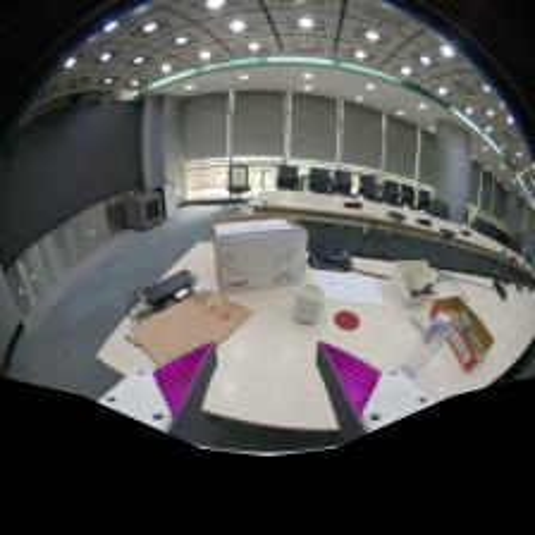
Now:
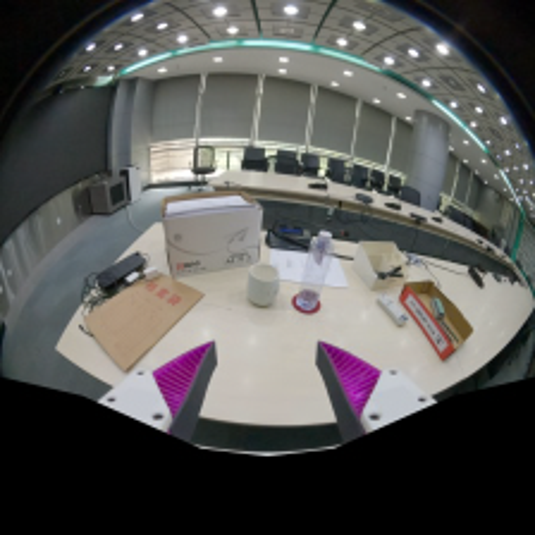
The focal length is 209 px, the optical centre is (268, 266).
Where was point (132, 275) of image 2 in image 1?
[181, 292]
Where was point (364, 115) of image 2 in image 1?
[390, 129]
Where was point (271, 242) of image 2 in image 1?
[313, 263]
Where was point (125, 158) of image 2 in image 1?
[159, 175]
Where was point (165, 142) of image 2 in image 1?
[199, 160]
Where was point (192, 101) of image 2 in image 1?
[222, 119]
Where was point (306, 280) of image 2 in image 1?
[348, 299]
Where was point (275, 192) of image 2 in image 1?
[312, 212]
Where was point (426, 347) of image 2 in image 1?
[452, 359]
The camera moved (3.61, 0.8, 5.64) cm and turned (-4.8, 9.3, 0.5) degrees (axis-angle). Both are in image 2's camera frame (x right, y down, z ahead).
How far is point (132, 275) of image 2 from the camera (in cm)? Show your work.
Same point in image 1: (181, 292)
Lens distortion: too large to triangulate
Depth ≈ 59.9 cm
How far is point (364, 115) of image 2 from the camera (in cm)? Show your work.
Same point in image 1: (390, 129)
Lens distortion: too large to triangulate
Depth ≈ 422.9 cm
